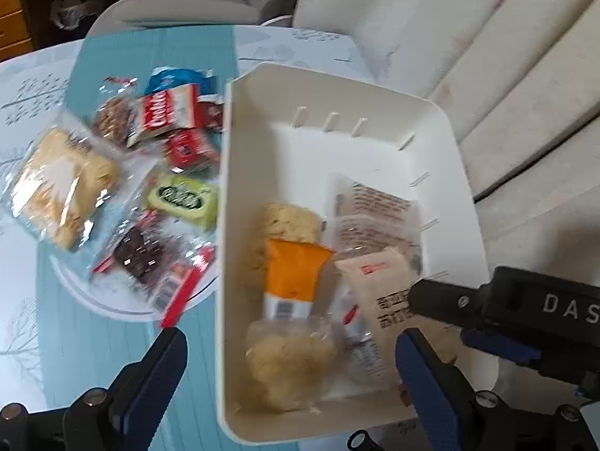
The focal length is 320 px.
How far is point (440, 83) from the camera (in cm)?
31.2
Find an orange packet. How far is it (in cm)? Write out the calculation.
Location: (292, 278)
Endpoints: (297, 318), (299, 242)
Apparent size = √((299 − 297)² + (318 − 242)²) = 76 px
Physical size ≈ 5.8 cm
Depth = focal length × physical size ÷ apparent size = 320 × 5.8 ÷ 76 = 24.4 cm
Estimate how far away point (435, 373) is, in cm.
8.5
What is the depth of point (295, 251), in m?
0.25
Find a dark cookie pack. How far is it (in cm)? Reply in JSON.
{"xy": [141, 252], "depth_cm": 26.2}
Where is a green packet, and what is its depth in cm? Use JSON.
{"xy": [184, 200], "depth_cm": 28.5}
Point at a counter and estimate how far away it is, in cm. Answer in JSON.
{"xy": [28, 365], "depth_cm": 21.3}
